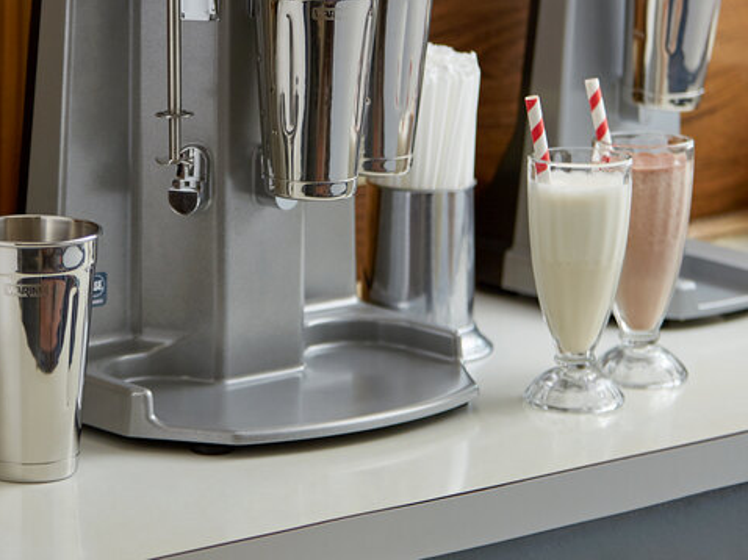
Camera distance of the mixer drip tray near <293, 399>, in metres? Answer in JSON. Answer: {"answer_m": 2.03}
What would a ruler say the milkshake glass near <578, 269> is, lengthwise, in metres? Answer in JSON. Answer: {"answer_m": 0.19}
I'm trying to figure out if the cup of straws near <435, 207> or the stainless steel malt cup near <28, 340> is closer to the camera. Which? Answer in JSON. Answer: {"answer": "stainless steel malt cup"}
